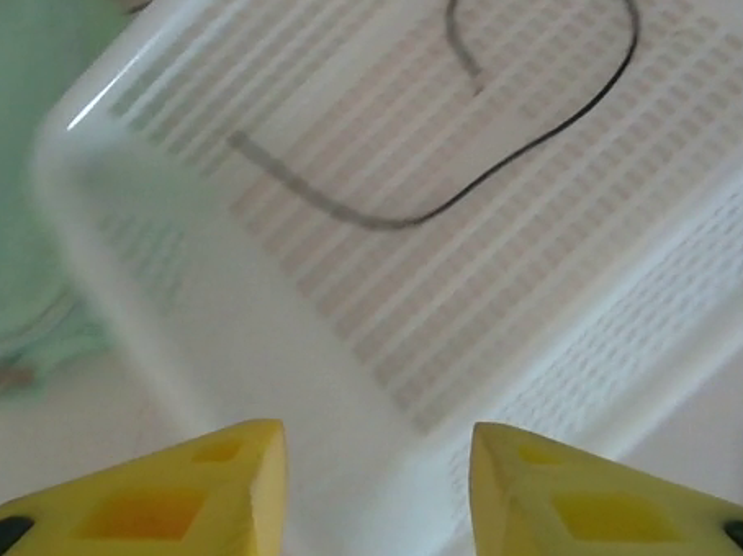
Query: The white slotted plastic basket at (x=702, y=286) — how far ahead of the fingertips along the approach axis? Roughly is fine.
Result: About 13 centimeters.
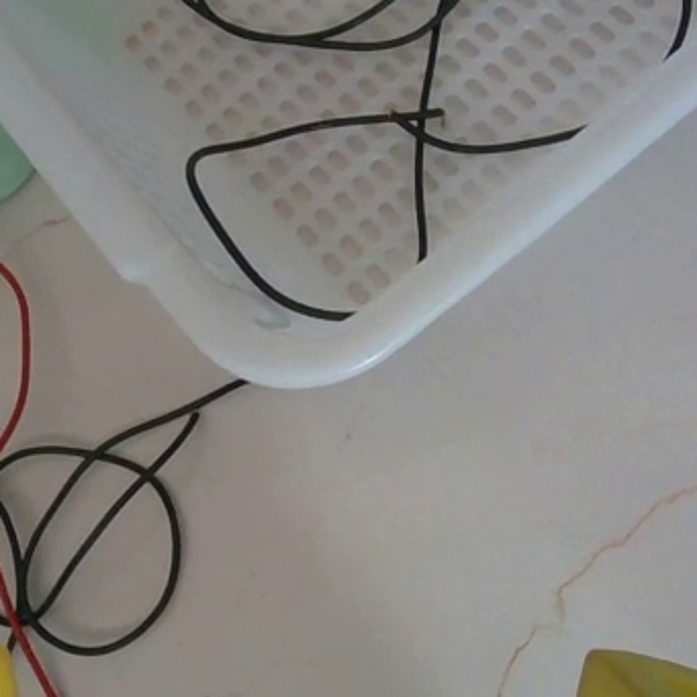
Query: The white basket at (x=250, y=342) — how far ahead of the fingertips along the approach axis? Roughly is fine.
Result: About 12 centimeters.
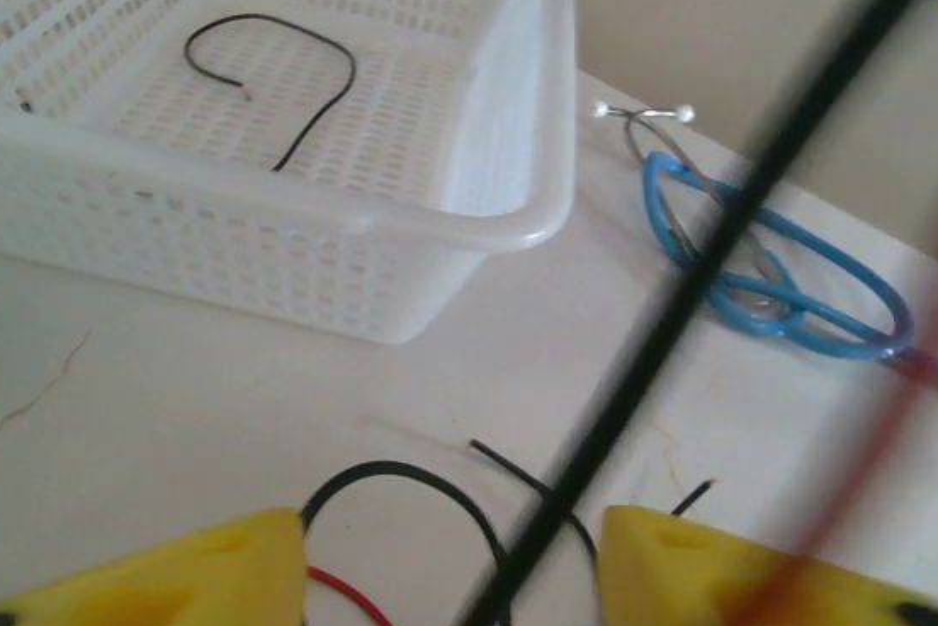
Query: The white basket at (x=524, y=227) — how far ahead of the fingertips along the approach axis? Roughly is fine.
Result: About 12 centimeters.
